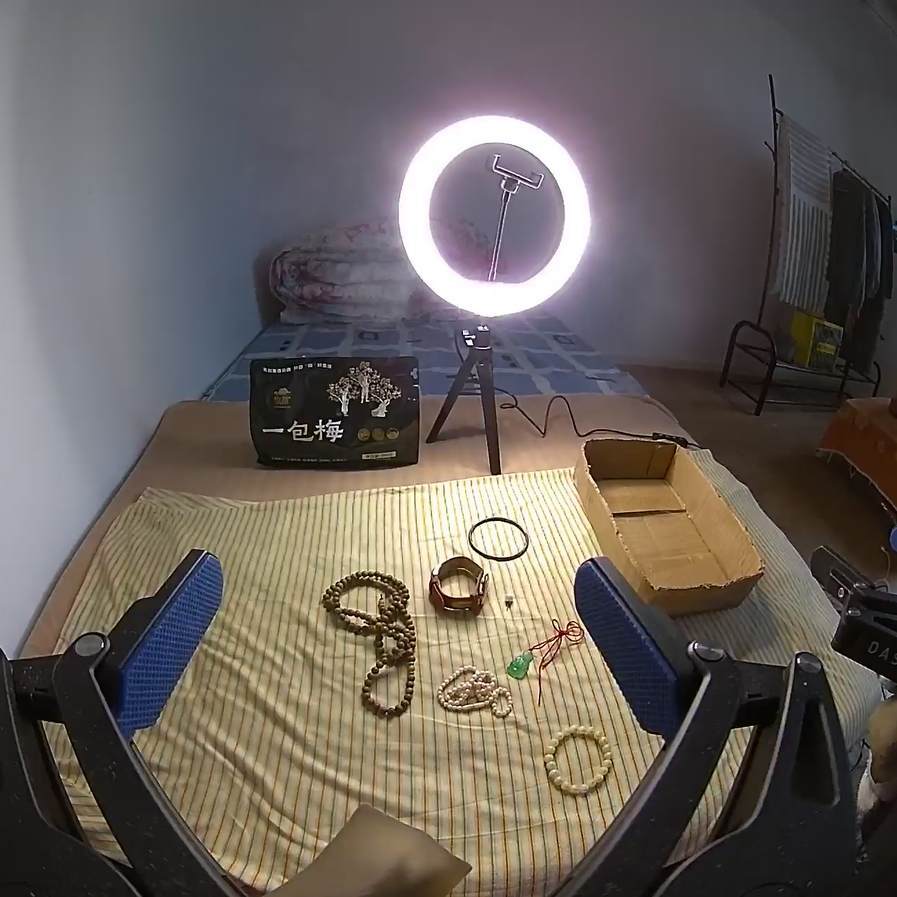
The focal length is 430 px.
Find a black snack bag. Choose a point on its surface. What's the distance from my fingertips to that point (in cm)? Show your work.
Where the fingertips would meet: pixel (392, 545), depth: about 13.1 cm
Black snack bag: pixel (334, 413), depth: about 57.8 cm
Ahead = object depth - fingertip depth = 57.8 - 13.1 = 44.7 cm
Right of the fingertips: about -7.9 cm
Down from the fingertips: about -6.4 cm
Distance = sqrt(ahead^2 + right^2 + down^2) = sqrt(44.7^2 + (-7.9)^2 + (-6.4)^2) = 45.8 cm
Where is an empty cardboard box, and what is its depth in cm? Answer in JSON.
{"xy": [665, 524], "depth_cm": 46.1}
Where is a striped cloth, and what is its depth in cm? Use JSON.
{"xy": [269, 552], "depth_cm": 45.1}
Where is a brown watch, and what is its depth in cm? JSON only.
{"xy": [459, 587], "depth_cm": 41.0}
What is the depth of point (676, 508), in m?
0.48
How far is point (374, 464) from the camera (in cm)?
60.0
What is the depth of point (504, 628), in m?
0.36
